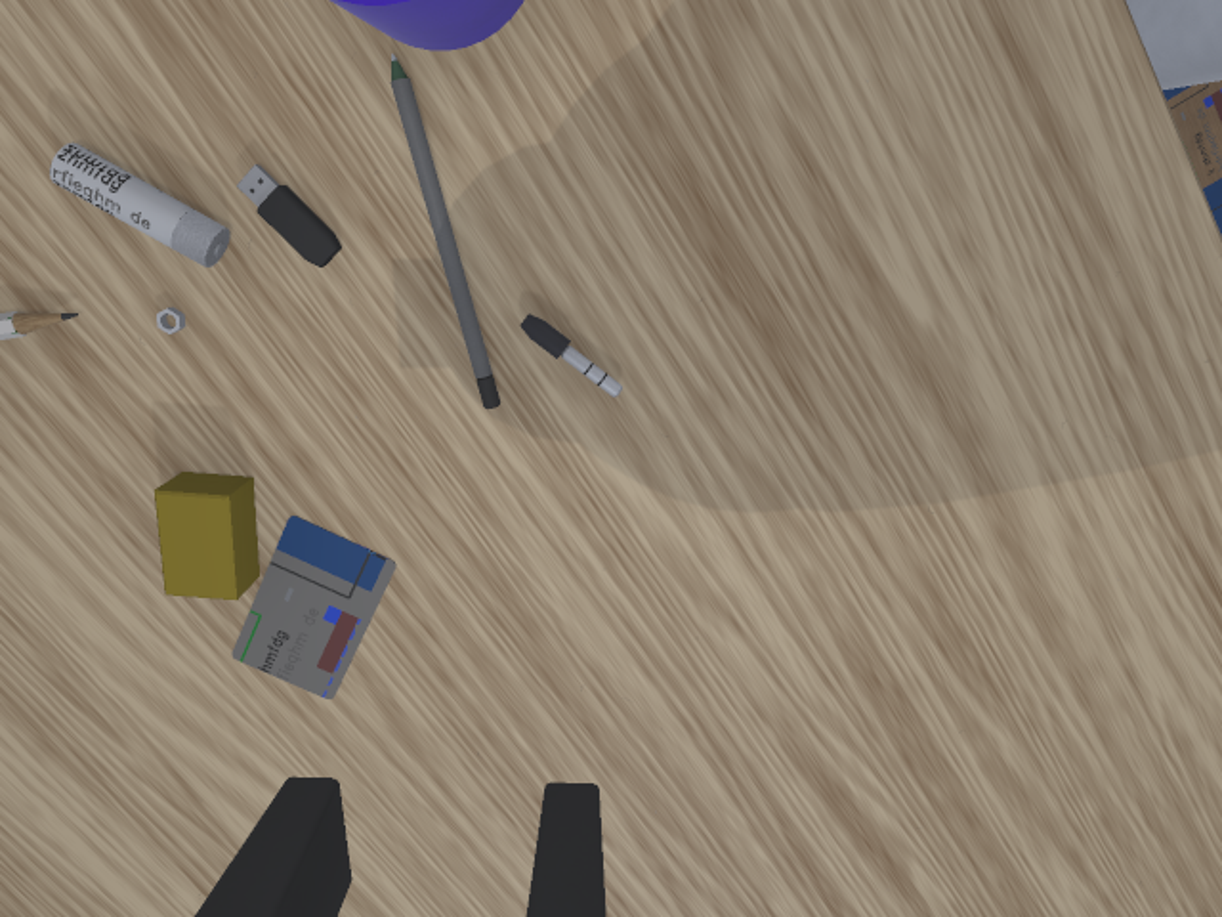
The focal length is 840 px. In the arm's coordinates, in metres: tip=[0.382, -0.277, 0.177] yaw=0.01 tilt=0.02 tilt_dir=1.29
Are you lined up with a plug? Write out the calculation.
Plug: pixel (569, 354)
Spot straight below the gripper: (576, 368)
Error right in the picture ≈ -0.003 m
Error up in the picture ≈ 0.006 m
Picture right, in the arm's axes = (cos(yaw), sin(yaw)) = (cos(0.01), sin(0.01)) = (1.000, 0.010)
Picture up, in the arm's axes = (-sin(yaw), cos(yaw)) = (-0.010, 1.000)
Move = error right * picture right + error up * picture up = -0.003 * (1.000, 0.010) + 0.006 * (-0.010, 1.000) = (-0.003, 0.006) m
Goal = tip + move = (0.382, -0.277) + (-0.003, 0.006) = (0.379, -0.271) m
Length of the move = sqrt((-0.003)^2 + 0.006^2) = 0.007 m
Lined up (within 0.02 m)? 0.007 < 0.02, so yes
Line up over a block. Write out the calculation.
Block: pixel (207, 535)
Spot straight below the gripper: (576, 368)
Error right in the picture ≈ -0.161 m
Error up in the picture ≈ -0.070 m
Picture right, in the arm's axes = (cos(yaw), sin(yaw)) = (cos(0.01), sin(0.01)) = (1.000, 0.010)
Picture up, in the arm's axes = (-sin(yaw), cos(yaw)) = (-0.010, 1.000)
Move = error right * picture right + error up * picture up = -0.161 * (1.000, 0.010) + (-0.070) * (-0.010, 1.000) = (-0.160, -0.072) m
Goal = tip + move = (0.382, -0.277) + (-0.160, -0.072) = (0.222, -0.349) m
Length of the move = sqrt((-0.160)^2 + (-0.072)^2) = 0.175 m
Lined up before the move (within 0.02 m)? 0.175 >= 0.02, so no
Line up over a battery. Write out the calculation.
Battery: pixel (138, 205)
Spot straight below the gripper: (576, 368)
Error right in the picture ≈ -0.170 m
Error up in the picture ≈ 0.067 m
Picture right, in the arm's axes = (cos(yaw), sin(yaw)) = (cos(0.01), sin(0.01)) = (1.000, 0.010)
Picture up, in the arm's axes = (-sin(yaw), cos(yaw)) = (-0.010, 1.000)
Move = error right * picture right + error up * picture up = -0.170 * (1.000, 0.010) + 0.067 * (-0.010, 1.000) = (-0.171, 0.065) m
Goal = tip + move = (0.382, -0.277) + (-0.171, 0.065) = (0.211, -0.212) m
Length of the move = sqrt((-0.171)^2 + 0.065^2) = 0.183 m
Lined up before the move (within 0.02 m)? 0.183 >= 0.02, so no
